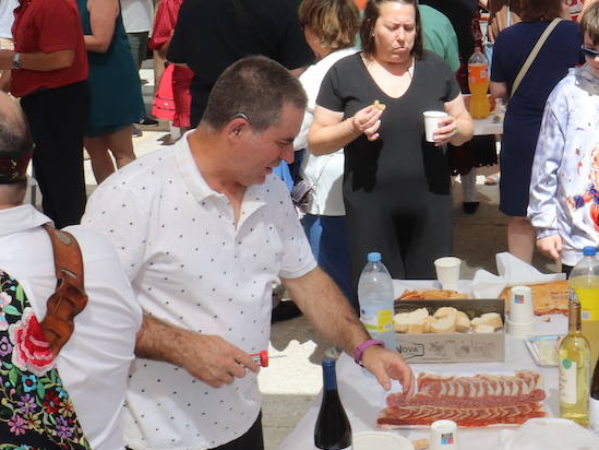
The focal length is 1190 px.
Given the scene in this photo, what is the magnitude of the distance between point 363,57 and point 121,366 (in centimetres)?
258

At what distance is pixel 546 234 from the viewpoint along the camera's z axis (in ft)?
14.5

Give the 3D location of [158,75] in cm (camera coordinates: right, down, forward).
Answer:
(-137, -147, 1194)

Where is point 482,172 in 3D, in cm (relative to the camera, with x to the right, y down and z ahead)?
(136, -39, 878)

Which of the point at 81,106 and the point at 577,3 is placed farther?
the point at 577,3

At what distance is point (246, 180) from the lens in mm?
2961

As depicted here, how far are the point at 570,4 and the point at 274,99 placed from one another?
5.89 meters

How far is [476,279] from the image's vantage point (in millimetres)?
3947

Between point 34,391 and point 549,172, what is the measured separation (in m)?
2.71

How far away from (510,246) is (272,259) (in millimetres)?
2539

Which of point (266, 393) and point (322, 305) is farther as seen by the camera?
point (266, 393)

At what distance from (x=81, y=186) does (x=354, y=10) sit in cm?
204

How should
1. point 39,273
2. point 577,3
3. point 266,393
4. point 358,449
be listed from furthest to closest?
point 577,3, point 266,393, point 358,449, point 39,273

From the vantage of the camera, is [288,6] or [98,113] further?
[98,113]

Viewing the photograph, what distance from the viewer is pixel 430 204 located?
4784 millimetres

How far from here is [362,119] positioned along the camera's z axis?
4.49m

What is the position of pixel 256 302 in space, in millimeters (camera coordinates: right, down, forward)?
(-104, 194, 3085)

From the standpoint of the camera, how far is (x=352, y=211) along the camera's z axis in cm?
484

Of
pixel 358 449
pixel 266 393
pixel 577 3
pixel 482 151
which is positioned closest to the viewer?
pixel 358 449

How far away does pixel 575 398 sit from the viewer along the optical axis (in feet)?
9.51

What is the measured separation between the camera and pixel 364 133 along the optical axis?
4589 millimetres

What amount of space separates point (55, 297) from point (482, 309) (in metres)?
1.59

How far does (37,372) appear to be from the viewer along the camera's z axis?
212 centimetres
